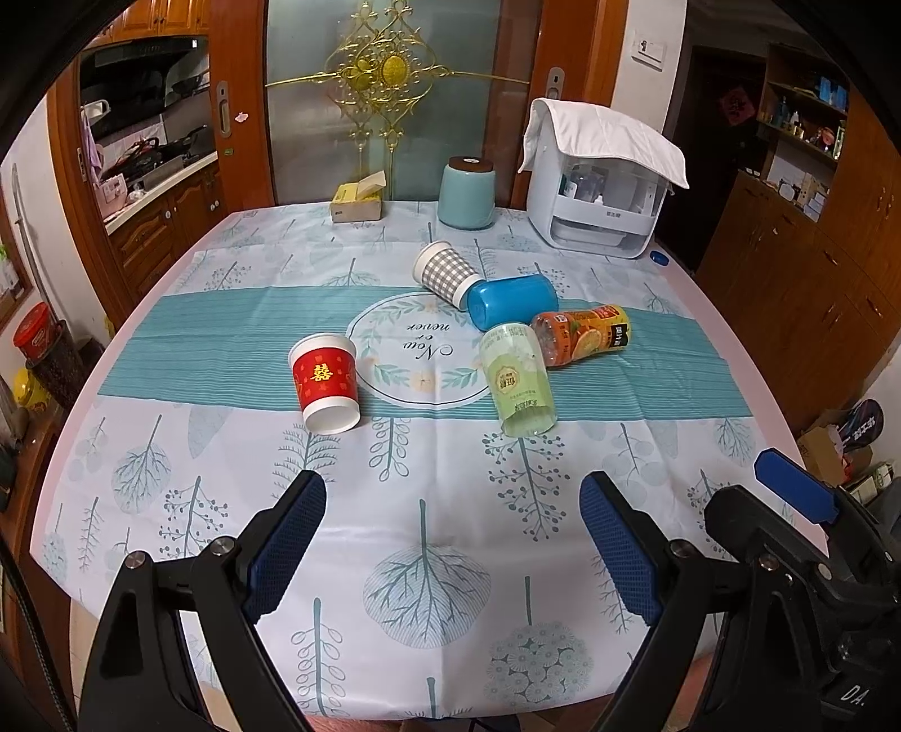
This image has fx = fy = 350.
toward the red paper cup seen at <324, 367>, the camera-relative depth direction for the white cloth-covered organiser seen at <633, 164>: closer
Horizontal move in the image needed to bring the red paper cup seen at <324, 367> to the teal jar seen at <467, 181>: right.
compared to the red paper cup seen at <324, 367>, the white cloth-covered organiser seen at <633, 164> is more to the right in this shot.
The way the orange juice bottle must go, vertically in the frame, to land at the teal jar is up.
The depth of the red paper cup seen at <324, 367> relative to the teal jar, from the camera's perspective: closer.
